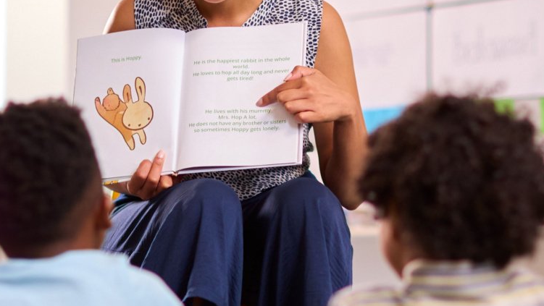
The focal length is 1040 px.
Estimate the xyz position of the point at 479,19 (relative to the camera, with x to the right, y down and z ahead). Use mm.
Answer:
(585, -377, 2960)

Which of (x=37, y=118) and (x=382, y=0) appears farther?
(x=382, y=0)

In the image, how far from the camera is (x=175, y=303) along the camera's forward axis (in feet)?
3.60

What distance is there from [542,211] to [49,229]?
1.71ft

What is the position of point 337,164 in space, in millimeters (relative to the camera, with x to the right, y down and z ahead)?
(104, 18, 1671)

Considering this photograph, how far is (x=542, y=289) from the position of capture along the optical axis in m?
1.08

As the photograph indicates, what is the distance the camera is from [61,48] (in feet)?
11.2

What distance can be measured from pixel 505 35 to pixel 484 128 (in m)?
1.92

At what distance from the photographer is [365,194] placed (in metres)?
1.13

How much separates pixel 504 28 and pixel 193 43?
5.02 feet

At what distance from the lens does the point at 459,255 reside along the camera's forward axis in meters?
1.05

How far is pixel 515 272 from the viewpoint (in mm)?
1078

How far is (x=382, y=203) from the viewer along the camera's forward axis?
1.12 metres

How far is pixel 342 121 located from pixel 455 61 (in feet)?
4.79

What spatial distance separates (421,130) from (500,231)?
0.13 m

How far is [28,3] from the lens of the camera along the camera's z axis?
3490mm

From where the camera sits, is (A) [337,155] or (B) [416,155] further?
(A) [337,155]

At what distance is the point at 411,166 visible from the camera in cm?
106

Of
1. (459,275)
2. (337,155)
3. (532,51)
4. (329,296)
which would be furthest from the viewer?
(532,51)

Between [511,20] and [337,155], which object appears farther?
[511,20]

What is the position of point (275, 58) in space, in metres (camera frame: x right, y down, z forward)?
(0.01, -0.14, 1.56)

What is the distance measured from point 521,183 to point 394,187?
13cm

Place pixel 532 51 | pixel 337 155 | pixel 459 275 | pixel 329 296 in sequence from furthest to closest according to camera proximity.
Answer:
pixel 532 51, pixel 337 155, pixel 329 296, pixel 459 275
